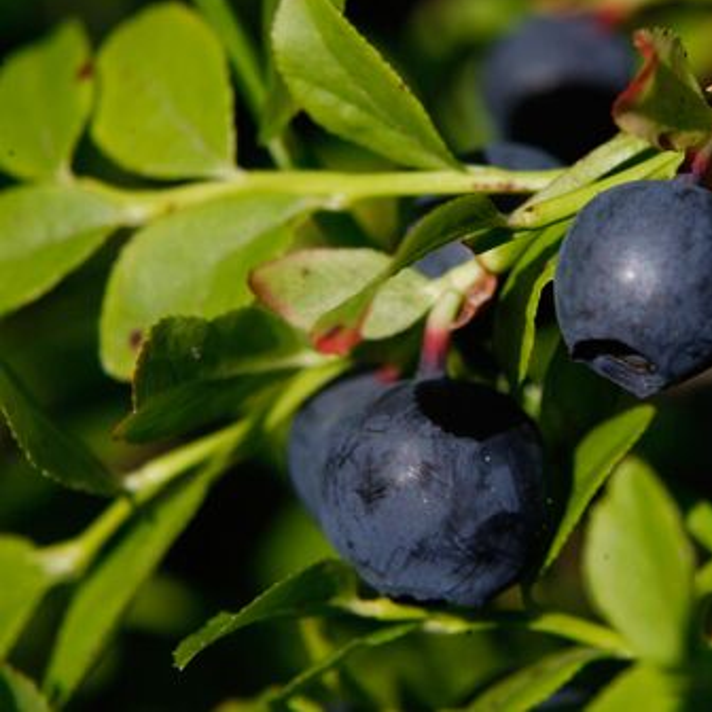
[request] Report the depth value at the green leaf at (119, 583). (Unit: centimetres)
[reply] The depth is 10.7 cm.
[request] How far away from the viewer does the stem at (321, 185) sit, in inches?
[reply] Approximately 4.1 in.
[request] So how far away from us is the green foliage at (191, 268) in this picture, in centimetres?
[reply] Its depth is about 10.6 cm.
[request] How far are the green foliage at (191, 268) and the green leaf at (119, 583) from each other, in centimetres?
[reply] Close to 1.4 cm.
